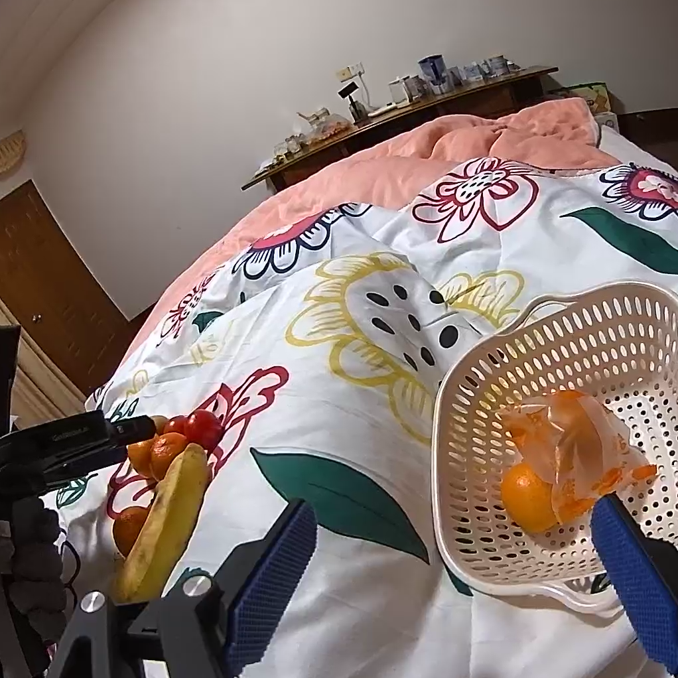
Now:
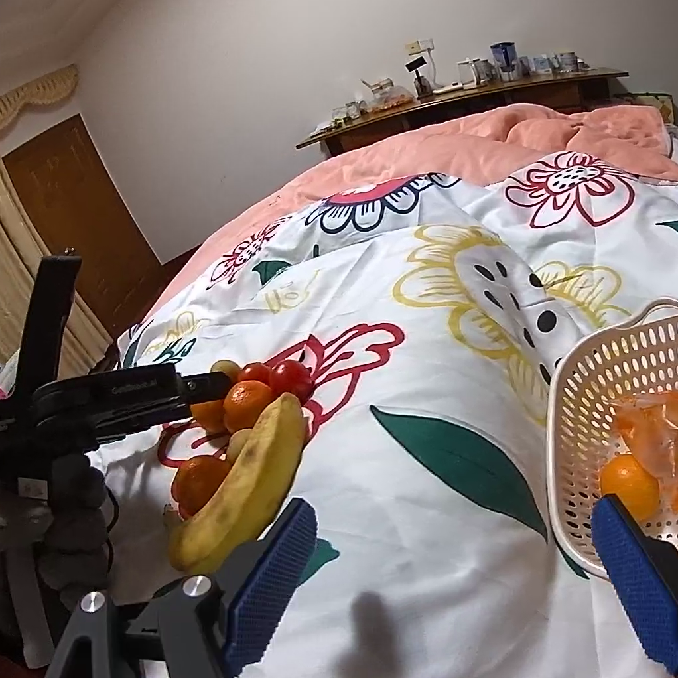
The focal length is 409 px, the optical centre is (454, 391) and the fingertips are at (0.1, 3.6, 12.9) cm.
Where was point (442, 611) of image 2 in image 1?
[290, 632]
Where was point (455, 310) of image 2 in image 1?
[337, 343]
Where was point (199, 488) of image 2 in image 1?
[129, 535]
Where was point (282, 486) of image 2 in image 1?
[188, 527]
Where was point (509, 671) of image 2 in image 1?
out of view
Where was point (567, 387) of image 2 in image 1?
[455, 402]
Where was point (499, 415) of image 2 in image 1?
[371, 442]
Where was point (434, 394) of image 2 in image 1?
[305, 430]
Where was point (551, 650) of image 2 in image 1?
[414, 669]
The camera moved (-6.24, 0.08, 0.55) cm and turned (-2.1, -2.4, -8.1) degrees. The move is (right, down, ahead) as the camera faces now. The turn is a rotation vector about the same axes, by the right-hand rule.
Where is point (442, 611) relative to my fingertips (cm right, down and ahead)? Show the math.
Same point in image 1: (290, 632)
Lens distortion: too large to triangulate
Estimated depth: about 12.3 cm
Right of the camera: about -0.4 cm
Down from the camera: about 7.4 cm
From the fingertips = (right, down, depth) - fingertips = (-0.4, 7.4, 12.3) - (0.1, 3.6, 12.9) = (-0.5, 3.8, -0.6) cm
Would the fingertips close on that exact spot? no
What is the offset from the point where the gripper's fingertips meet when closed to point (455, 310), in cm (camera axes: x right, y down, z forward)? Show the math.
Same point in image 1: (337, 343)
Lens distortion: small
Without the rotation = (337, 343) rotated by (2.1, 2.4, 8.1) degrees = (364, 314)
Shift in x = 364 - 455 = -91 px
Pixels from centre = 364 - 454 = -90 px
Depth = (focal length * move right - pixels from centre * move ahead) / shift = (409 * (-6.24) - (-90) * 0.55) / (-91) = (-2552.16 - (-49.5)) / (-91) = -2502.66 / (-91) = 27.5 cm
Right of the camera = (x - centre x) * depth / focal length = (455 - 454) * 27.5 / 409 = 0.1 cm
Down from the camera = (y - centre y) * depth / focal length = (310 - 391) * 27.5 / 409 = -5.4 cm
From the fingertips = (right, down, depth) - fingertips = (0.1, -5.4, 27.5) - (0.1, 3.6, 12.9) = (0.0, -9.0, 14.6) cm
Would the fingertips close on that exact spot? no
